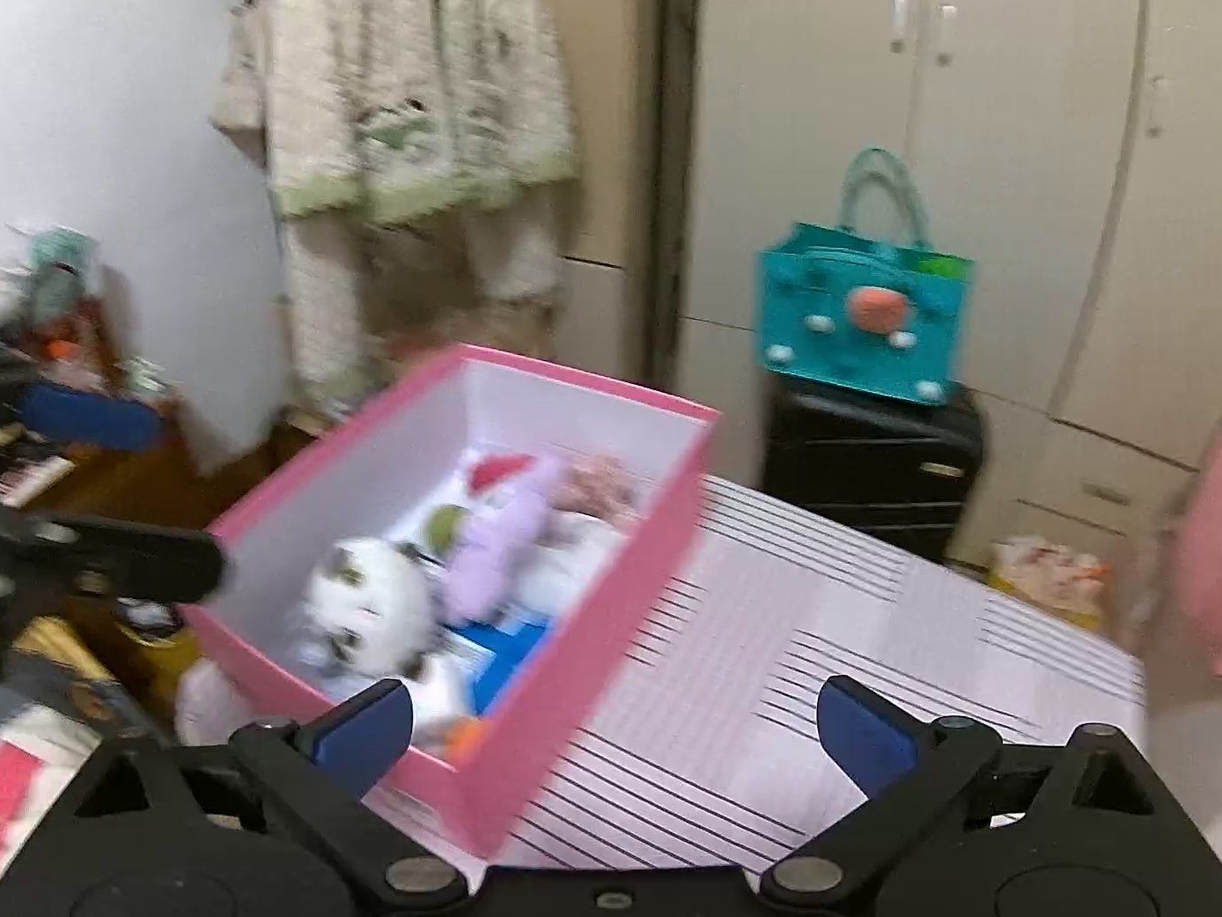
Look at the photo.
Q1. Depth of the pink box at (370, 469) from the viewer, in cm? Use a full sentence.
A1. Along the camera's viewing axis, the pink box at (370, 469) is 42.4 cm out.

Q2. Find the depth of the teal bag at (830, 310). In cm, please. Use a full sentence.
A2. Along the camera's viewing axis, the teal bag at (830, 310) is 84.6 cm out.

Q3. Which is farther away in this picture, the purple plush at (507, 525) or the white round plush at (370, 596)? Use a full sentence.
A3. Out of the purple plush at (507, 525) and the white round plush at (370, 596), the one further from the camera is the purple plush.

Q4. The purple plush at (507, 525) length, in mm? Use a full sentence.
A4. In real life, the purple plush at (507, 525) is about 113 mm long.

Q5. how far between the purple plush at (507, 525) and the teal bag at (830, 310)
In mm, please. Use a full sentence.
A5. distance from the purple plush at (507, 525) to the teal bag at (830, 310) is roughly 674 mm

